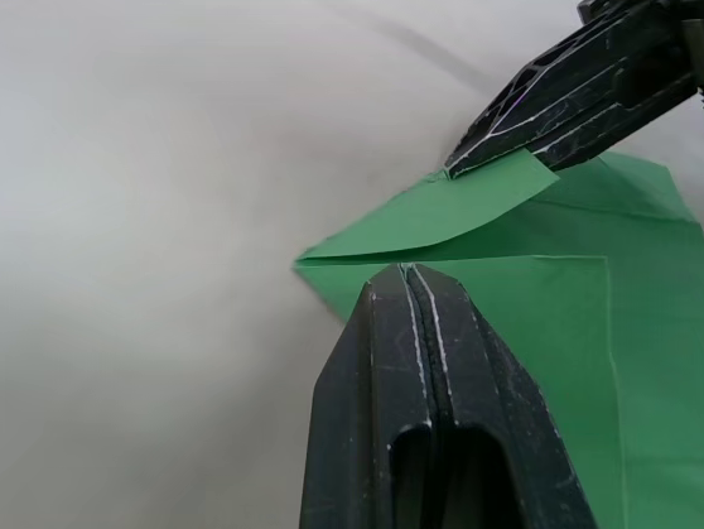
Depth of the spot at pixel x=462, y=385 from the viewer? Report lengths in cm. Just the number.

6.2

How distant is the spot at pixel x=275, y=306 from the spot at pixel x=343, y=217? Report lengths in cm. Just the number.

3.7

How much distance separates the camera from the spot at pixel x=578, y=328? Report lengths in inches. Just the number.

4.9

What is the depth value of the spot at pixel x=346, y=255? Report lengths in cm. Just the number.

13.8

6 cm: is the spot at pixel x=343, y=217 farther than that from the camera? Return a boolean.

true

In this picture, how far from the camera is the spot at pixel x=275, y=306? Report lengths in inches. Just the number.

5.1

